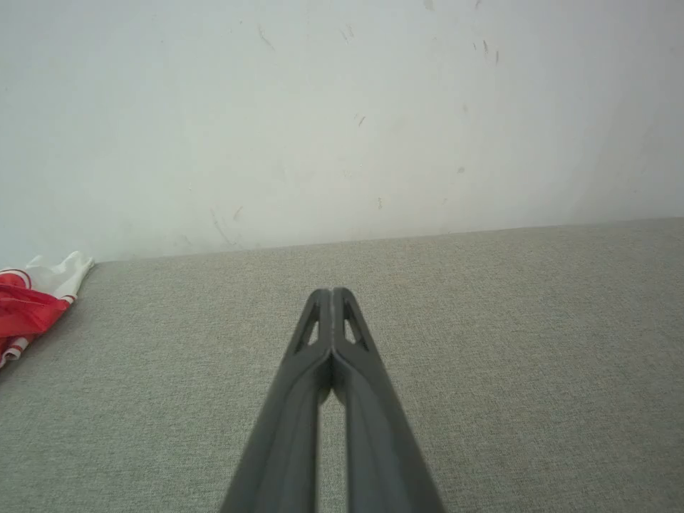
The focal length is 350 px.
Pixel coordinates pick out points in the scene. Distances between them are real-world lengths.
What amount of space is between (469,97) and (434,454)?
44.7 centimetres

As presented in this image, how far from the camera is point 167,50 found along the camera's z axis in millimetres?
419

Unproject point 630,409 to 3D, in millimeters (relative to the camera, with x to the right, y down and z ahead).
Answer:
(192, 102, 227)

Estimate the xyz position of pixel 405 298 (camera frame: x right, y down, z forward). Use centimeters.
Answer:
(6.0, 4.0, 33.3)

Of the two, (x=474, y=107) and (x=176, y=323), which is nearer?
(x=176, y=323)

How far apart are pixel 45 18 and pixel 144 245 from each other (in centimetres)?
32.5

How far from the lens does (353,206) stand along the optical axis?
0.561 m

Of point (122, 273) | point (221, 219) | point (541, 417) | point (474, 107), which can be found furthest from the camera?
point (221, 219)

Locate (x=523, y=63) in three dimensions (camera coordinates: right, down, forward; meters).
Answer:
(0.242, -0.259, 0.454)

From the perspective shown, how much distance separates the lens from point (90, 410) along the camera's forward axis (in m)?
0.249

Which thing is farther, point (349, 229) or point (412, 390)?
point (349, 229)

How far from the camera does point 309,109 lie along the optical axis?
1.549 ft

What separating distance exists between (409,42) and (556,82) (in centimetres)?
21.7

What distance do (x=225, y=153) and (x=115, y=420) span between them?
36.7 cm

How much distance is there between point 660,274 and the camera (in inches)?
13.81

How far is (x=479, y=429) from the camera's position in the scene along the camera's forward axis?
222mm

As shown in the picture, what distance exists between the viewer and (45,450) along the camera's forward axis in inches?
8.90

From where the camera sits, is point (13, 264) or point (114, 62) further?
point (13, 264)

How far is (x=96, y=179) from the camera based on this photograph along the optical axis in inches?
19.92

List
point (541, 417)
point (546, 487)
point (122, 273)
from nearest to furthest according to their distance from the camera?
point (546, 487), point (541, 417), point (122, 273)

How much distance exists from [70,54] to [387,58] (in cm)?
39.4

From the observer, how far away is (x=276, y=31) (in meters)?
0.416

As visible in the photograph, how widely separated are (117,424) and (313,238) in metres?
0.394
